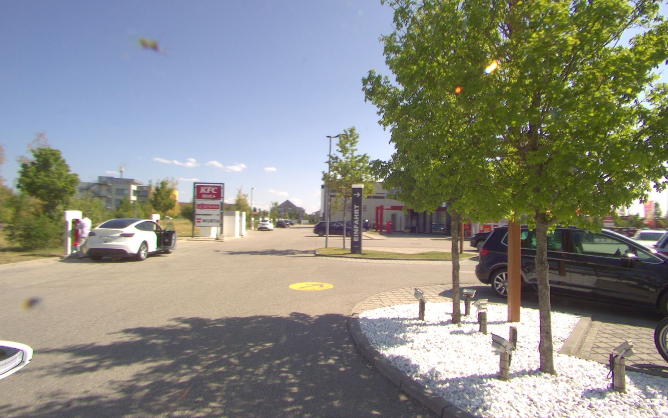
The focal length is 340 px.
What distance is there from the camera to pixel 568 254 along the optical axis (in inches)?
256

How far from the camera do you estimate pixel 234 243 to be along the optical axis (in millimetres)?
23616

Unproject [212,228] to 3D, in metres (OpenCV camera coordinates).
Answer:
(-10.40, 1.08, 29.03)

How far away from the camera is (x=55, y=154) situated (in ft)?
68.3

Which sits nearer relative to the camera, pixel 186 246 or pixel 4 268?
pixel 4 268

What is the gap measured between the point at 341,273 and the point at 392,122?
7.06 metres

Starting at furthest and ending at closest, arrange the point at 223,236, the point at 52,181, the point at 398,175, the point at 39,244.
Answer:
1. the point at 223,236
2. the point at 52,181
3. the point at 39,244
4. the point at 398,175

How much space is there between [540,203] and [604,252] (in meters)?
4.38

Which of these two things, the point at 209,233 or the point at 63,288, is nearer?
the point at 63,288

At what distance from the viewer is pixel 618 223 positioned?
8.89ft

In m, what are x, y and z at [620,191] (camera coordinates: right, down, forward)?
(2.39, -0.19, 2.85)

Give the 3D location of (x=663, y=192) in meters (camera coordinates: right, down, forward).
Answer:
(2.81, -0.19, 2.92)

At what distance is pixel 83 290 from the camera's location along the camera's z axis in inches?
300

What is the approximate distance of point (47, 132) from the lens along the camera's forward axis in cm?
3328

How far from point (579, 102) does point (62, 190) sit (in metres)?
25.9

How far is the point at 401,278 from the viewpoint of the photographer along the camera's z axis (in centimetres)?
950

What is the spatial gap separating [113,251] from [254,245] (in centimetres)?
981

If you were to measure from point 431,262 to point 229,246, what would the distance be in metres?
12.6

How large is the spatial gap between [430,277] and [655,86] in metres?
7.75

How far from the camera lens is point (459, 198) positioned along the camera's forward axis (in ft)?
14.5

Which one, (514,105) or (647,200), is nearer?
(514,105)

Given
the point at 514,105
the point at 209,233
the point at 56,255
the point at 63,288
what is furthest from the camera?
the point at 209,233

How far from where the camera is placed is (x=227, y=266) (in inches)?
455
